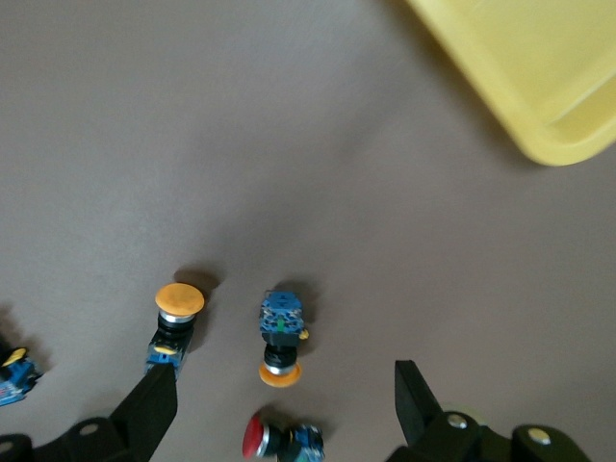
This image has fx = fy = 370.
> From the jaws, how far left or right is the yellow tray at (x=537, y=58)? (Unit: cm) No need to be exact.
right by 17 cm
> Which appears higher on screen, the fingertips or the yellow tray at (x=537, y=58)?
the yellow tray at (x=537, y=58)
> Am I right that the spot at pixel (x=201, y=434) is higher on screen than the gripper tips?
no
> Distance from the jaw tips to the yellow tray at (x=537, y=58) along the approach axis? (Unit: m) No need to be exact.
about 0.11 m
